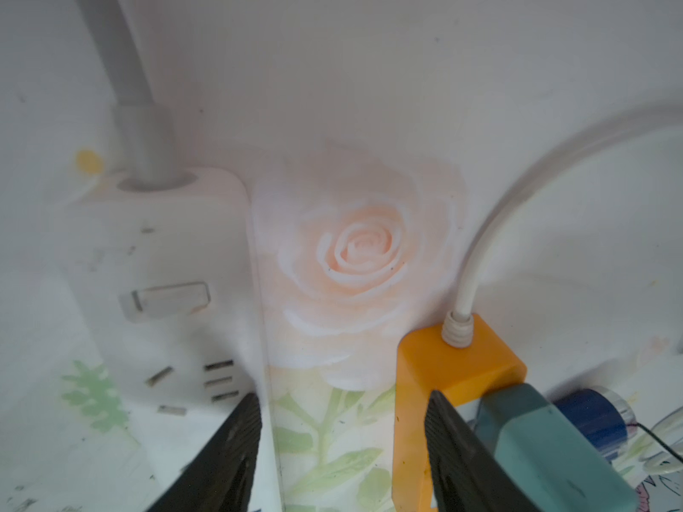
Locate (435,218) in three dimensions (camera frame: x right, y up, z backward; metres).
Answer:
(0.039, 0.015, -0.117)

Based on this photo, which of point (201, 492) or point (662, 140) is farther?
point (662, 140)

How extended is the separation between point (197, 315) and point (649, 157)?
0.207m

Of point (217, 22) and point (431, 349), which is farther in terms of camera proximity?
point (431, 349)

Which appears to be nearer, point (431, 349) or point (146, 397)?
point (146, 397)

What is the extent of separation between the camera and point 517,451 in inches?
4.82

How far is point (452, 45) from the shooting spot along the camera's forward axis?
9.0 centimetres

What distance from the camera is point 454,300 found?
0.468ft

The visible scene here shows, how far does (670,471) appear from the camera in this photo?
16.54 inches

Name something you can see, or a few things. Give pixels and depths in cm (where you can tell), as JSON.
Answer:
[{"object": "flat white power strip", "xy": [158, 265], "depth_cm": 7.3}, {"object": "orange plastic power strip", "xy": [455, 360], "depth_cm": 13.2}, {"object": "thick grey cord", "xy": [123, 67]}]

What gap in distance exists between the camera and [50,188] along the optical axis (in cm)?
7.8

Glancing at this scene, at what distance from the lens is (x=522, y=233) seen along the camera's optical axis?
0.135 m

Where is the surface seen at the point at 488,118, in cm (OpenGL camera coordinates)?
(5.5, 4.8, -10.4)

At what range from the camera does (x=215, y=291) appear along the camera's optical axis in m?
0.080

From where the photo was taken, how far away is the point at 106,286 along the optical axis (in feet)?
0.236

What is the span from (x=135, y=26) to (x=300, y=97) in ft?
0.136

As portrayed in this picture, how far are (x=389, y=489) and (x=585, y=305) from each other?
0.178 meters

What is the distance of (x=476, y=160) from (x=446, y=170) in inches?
0.52
